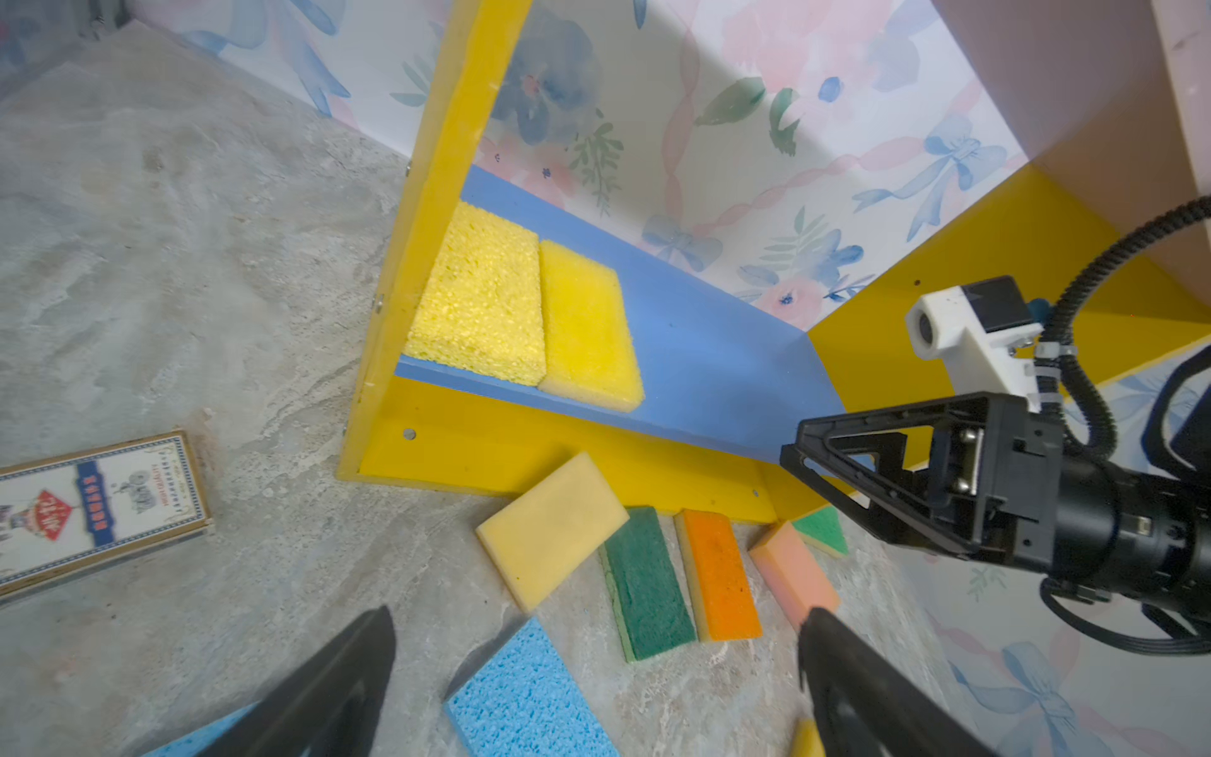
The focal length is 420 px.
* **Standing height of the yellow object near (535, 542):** 3.9 centimeters.
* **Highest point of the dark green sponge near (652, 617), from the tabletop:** 1.9 centimeters.
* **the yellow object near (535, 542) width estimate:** 6.8 centimeters.
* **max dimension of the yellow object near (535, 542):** 11.4 centimeters.
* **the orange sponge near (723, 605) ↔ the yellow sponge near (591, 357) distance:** 29.3 centimeters.
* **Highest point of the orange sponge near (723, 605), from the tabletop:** 1.9 centimeters.
